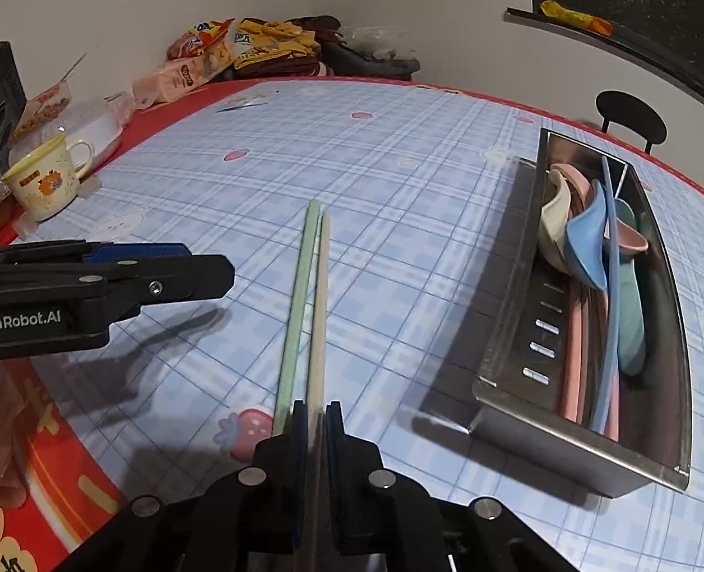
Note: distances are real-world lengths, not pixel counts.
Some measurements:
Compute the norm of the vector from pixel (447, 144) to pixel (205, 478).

33.3 cm

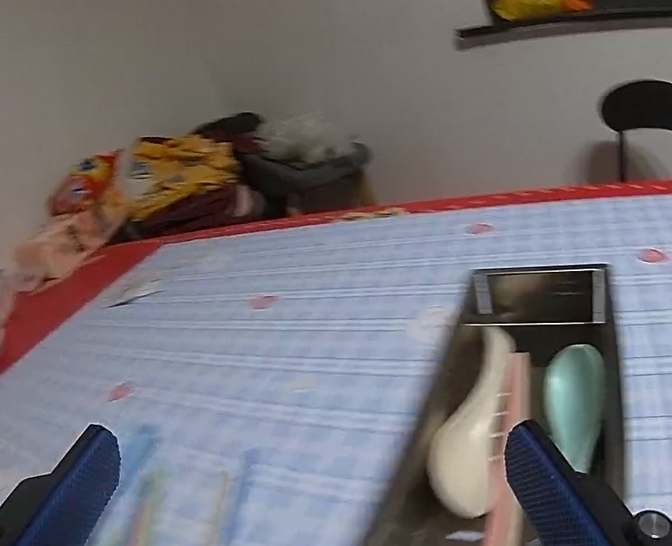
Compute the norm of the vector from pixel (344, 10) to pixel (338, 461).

122.0 cm

